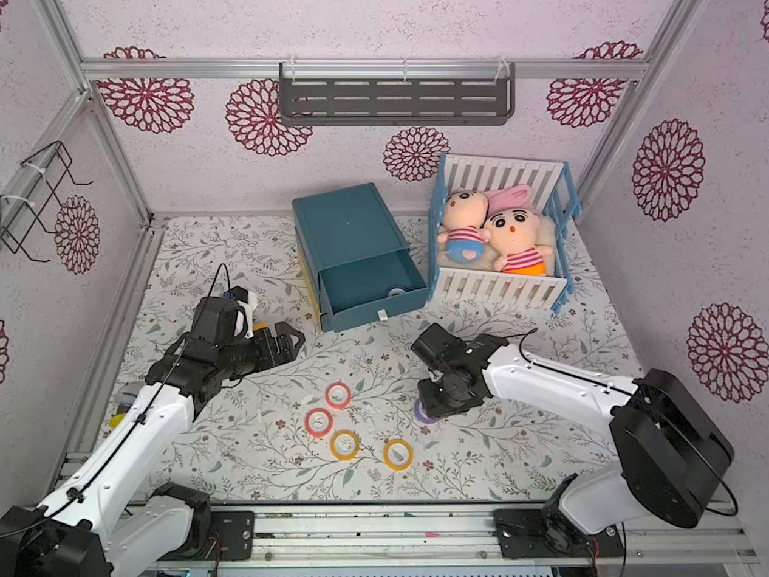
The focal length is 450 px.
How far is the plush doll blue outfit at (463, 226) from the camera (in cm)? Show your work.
Endpoints: (460, 262), (466, 190)
Physical span ≈ 17.1 cm
Apparent span = √((466 - 460)² + (262 - 190)²) = 72 px
Depth = focal length · physical span / apparent span = 450 · 17.1 / 72 = 106.9 cm
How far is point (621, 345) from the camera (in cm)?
99.3
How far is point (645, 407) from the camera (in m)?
0.489
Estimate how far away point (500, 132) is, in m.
1.114
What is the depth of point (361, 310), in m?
0.793
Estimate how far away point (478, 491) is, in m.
0.805
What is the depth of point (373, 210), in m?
0.943
